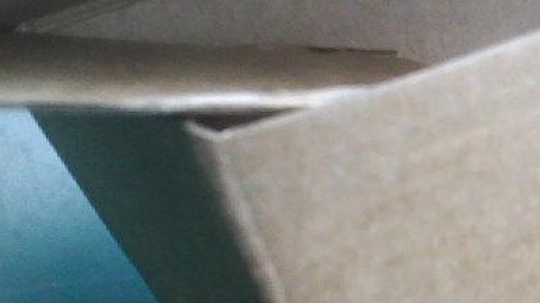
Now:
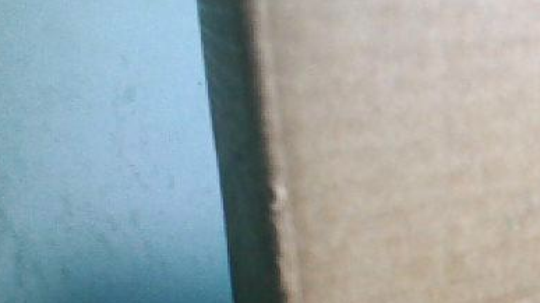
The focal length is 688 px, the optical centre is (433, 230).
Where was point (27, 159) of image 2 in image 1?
out of view
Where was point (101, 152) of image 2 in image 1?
out of view
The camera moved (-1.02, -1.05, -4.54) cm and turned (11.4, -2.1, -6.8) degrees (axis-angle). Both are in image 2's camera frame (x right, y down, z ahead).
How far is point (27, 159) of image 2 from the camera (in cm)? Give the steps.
In image 1: out of view, so can't triangulate
Depth by eye ≈ 30.9 cm
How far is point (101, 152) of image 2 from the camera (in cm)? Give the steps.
In image 1: out of view, so can't triangulate
Depth by eye ≈ 32.7 cm
